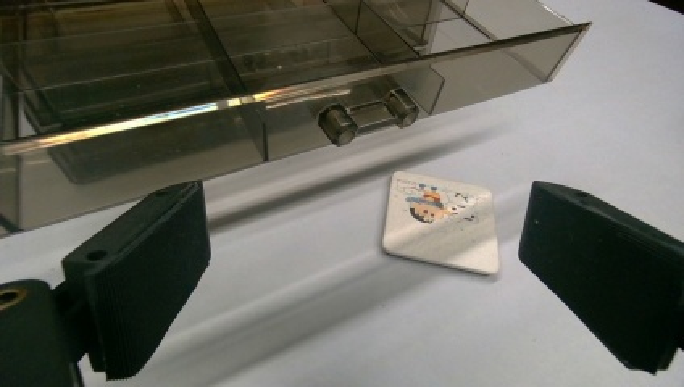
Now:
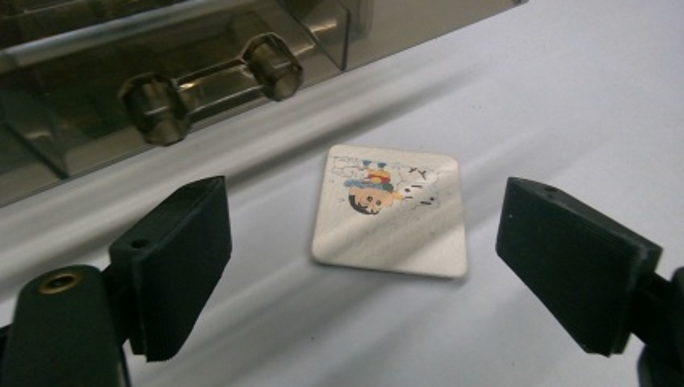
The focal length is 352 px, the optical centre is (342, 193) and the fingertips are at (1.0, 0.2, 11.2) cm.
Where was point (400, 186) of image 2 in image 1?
[448, 205]
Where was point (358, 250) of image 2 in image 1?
[418, 247]
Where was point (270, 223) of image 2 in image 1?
[349, 222]
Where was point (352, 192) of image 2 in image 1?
[412, 206]
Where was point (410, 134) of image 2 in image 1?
[453, 169]
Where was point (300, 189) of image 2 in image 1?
[371, 200]
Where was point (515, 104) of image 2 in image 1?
[535, 155]
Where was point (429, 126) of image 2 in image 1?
[469, 165]
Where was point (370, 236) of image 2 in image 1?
[426, 237]
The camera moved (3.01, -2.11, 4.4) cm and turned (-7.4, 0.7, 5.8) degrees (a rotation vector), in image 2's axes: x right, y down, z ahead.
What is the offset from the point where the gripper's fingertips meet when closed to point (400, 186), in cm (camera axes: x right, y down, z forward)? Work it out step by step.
In image 1: (448, 205)
Lens distortion: small
Corrected for the turn = (448, 205) rotated by (7.4, -0.7, -5.8) degrees = (442, 149)
Disparity in x = 442 - 400 = 42 px
Pixels from centre = 442 - 342 = 100 px
Depth = (focal length · move right - pixels from centre · move ahead) / disparity = (352 · 3.01 - 100 · 4.4) / 42 = (1059.52 - 440) / 42 = 619.52 / 42 = 14.8 cm
Right of the camera = (x - centre x) · depth / focal length = (400 - 342) · 14.8 / 352 = 2.4 cm
Down from the camera = (y - centre y) · depth / focal length = (186 - 193) · 14.8 / 352 = -0.3 cm
Offset = (right, down, depth) - fingertips = (2.4, -0.3, 14.8) - (1.0, 0.2, 11.2) = (1.4, -0.5, 3.6) cm
Between the fingers? no
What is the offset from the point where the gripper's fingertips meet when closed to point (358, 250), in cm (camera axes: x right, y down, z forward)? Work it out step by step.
In image 1: (418, 247)
Lens distortion: small
Corrected for the turn = (418, 247) rotated by (7.4, -0.7, -5.8) degrees = (415, 194)
Disparity in x = 415 - 358 = 57 px
Pixels from centre = 415 - 342 = 73 px
Depth = (focal length · move right - pixels from centre · move ahead) / disparity = (352 · 3.01 - 73 · 4.4) / 57 = (1059.52 - 321.2) / 57 = 738.32 / 57 = 13.0 cm
Right of the camera = (x - centre x) · depth / focal length = (358 - 342) · 13.0 / 352 = 0.6 cm
Down from the camera = (y - centre y) · depth / focal length = (250 - 193) · 13.0 / 352 = 2.1 cm
Offset = (right, down, depth) - fingertips = (0.6, 2.1, 13.0) - (1.0, 0.2, 11.2) = (-0.4, 1.9, 1.8) cm
Between the fingers? no
